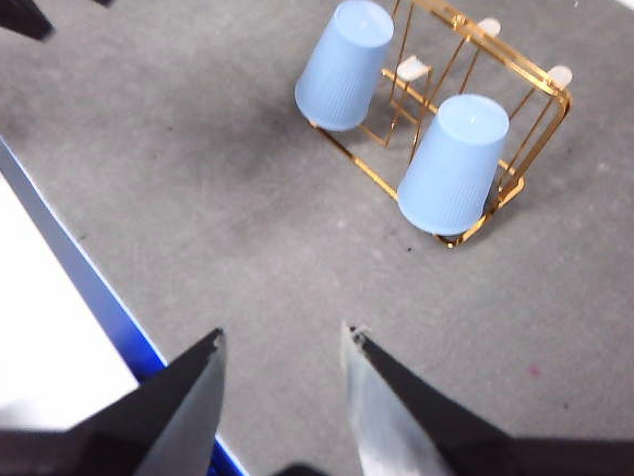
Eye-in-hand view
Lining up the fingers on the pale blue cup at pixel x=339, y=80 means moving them 42 millimetres to the right and 50 millimetres up.
